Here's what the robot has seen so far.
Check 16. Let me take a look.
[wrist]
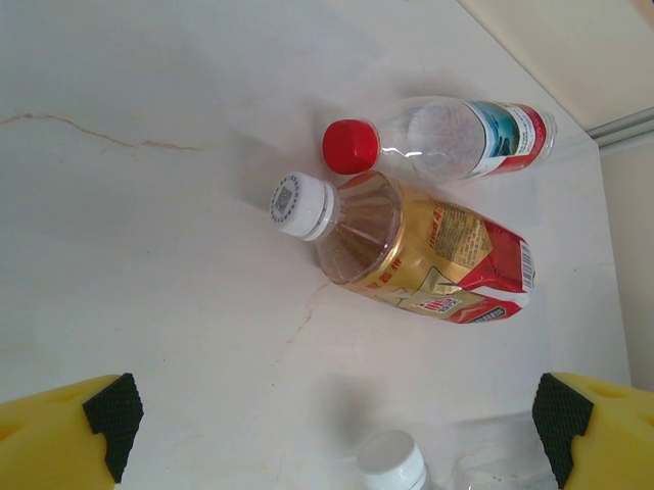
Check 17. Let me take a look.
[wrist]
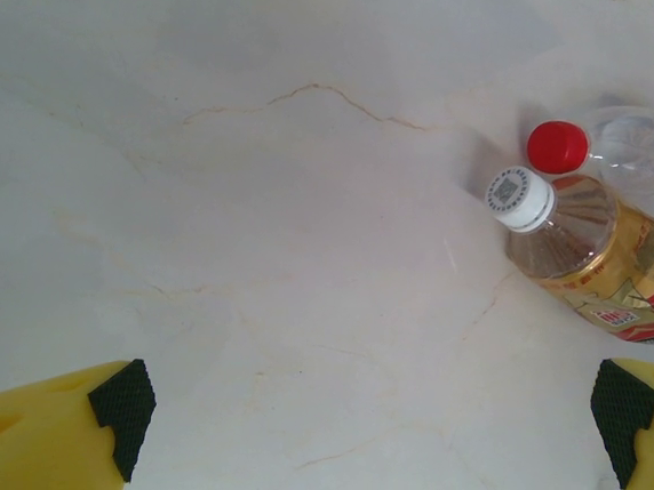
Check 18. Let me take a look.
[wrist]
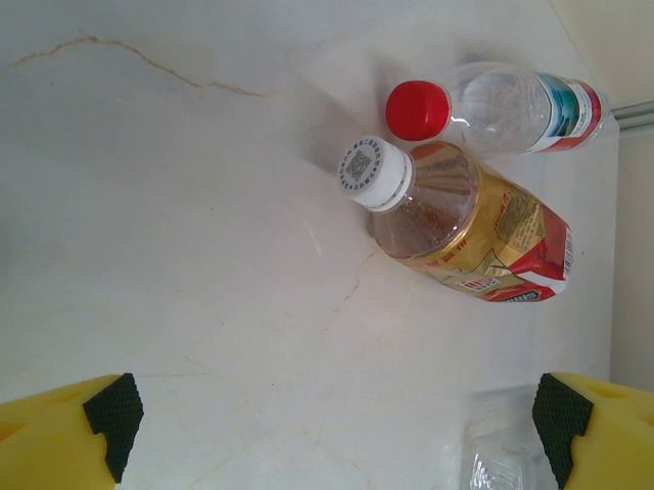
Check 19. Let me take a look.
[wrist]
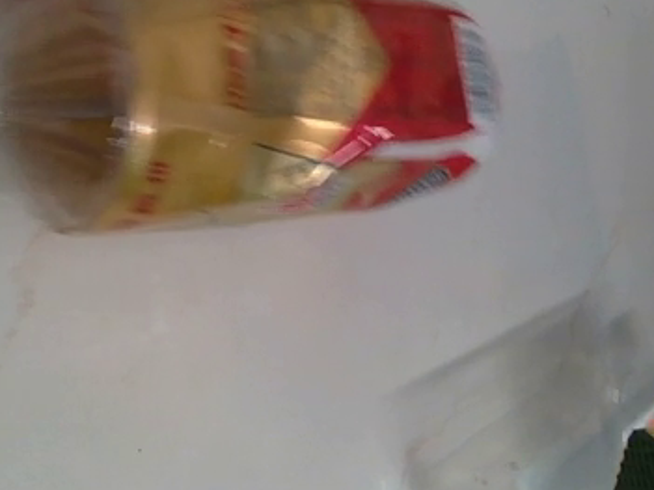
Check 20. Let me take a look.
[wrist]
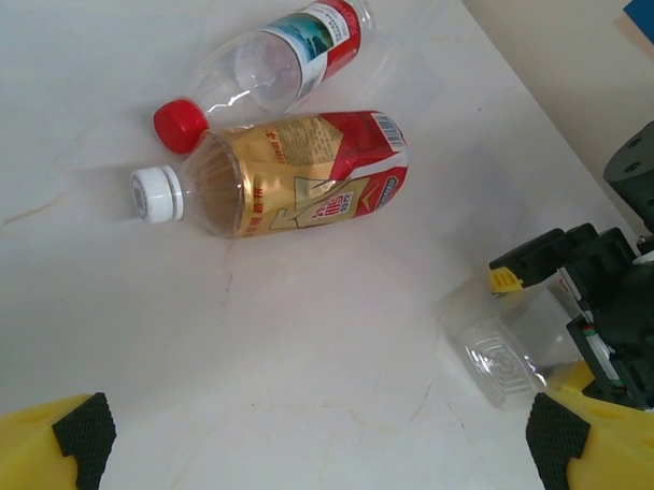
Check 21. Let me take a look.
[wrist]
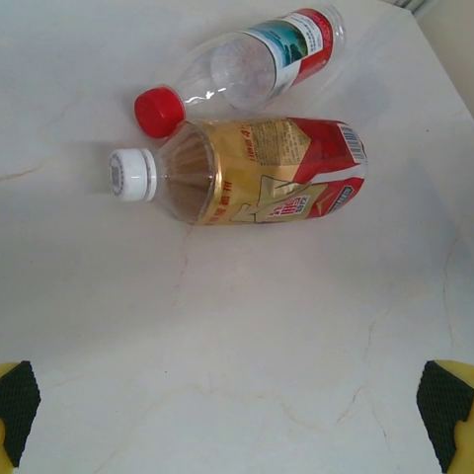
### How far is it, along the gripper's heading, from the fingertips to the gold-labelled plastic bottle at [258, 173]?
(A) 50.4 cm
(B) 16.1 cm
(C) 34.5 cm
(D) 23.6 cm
(B) 16.1 cm

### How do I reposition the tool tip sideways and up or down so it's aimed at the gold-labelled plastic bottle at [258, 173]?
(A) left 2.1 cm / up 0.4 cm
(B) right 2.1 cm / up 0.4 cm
(B) right 2.1 cm / up 0.4 cm

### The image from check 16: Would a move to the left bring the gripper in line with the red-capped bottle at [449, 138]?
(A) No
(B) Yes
(A) No

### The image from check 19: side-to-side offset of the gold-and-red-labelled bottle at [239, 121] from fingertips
left 0.2 cm

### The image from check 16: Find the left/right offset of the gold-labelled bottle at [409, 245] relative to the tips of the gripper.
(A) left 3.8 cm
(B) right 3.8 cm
(B) right 3.8 cm

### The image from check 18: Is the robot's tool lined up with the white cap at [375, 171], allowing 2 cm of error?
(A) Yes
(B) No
(B) No

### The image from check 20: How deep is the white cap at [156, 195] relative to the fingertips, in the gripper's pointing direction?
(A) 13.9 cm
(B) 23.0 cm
(A) 13.9 cm

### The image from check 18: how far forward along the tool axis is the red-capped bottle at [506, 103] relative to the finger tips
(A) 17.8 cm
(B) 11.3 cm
(A) 17.8 cm

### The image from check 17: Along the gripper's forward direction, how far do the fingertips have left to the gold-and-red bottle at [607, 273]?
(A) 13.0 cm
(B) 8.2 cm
(A) 13.0 cm

